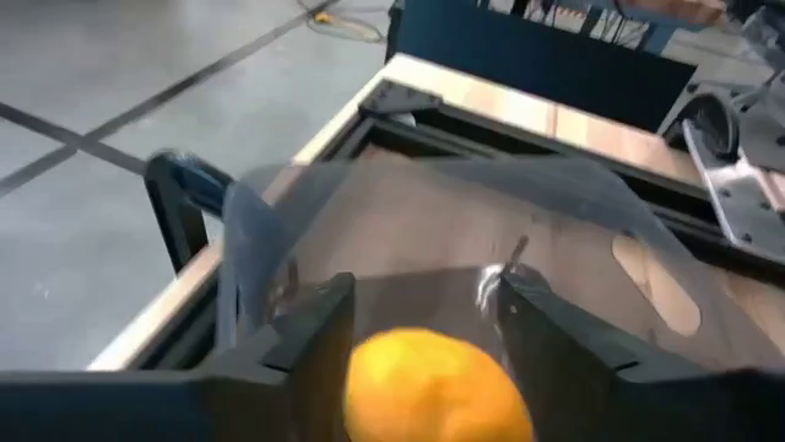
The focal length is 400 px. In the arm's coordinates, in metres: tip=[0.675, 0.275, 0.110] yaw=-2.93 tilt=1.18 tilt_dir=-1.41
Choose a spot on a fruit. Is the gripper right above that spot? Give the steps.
Fruit: pixel (437, 383)
Going straight down, the gripper lands at: (407, 378)
Gap right in the picture ≈ 0.011 m
Gap up in the picture ≈ 0.001 m
Picture right, in the arm's axes = (cos(yaw), sin(yaw)) = (cos(-2.93), sin(-2.93)) = (-0.978, -0.210)
Picture up, in the arm's axes = (-sin(yaw), cos(yaw)) = (0.210, -0.978)
Move = gap right · picture right + gap up · picture up = 0.011 · (-0.978, -0.210) + 0.001 · (0.210, -0.978) = (-0.011, -0.003) m
Target = tip + move = (0.675, 0.275) + (-0.011, -0.003) = (0.664, 0.272) m
Length of the move = √((-0.011)² + (-0.003)²) = 0.011 m
Lined up (within 0.02 m)? 0.011 < 0.02, so yes
